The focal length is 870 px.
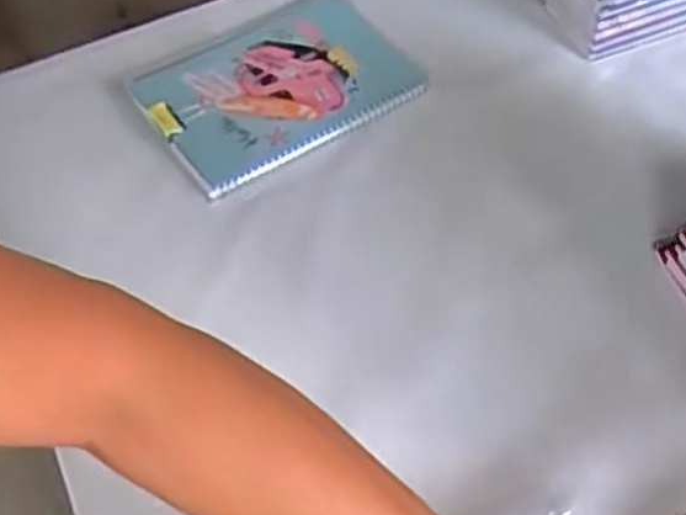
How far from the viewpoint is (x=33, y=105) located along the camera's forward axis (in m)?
0.855

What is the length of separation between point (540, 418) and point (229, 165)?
0.328m

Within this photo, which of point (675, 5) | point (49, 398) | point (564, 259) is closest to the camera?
point (49, 398)

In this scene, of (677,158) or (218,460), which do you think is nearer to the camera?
(218,460)

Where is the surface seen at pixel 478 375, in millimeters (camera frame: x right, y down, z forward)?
(99, 86, 621)

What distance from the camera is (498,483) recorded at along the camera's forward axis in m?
0.557

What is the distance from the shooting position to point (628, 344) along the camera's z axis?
2.041ft

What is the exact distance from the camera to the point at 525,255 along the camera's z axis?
0.665 metres

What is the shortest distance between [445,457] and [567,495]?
0.295 feet

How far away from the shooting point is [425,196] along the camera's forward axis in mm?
702

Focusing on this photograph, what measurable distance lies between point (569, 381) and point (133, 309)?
0.380 meters

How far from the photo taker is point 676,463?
55.3 cm

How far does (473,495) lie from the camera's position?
21.86 inches

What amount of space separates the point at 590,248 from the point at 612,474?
0.189m

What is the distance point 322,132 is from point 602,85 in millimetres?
267

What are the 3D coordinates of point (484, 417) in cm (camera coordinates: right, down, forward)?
(10.1, 11.3, 60.0)

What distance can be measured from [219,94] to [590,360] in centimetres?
39.7

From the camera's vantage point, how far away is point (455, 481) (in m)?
0.570

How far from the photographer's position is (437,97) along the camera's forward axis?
0.774 metres

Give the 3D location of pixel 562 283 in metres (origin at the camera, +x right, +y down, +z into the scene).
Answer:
(0.168, 0.021, 0.653)

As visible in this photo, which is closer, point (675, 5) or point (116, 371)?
point (116, 371)

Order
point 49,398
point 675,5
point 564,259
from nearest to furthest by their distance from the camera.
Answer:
point 49,398 → point 564,259 → point 675,5

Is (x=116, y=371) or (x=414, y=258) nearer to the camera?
(x=116, y=371)
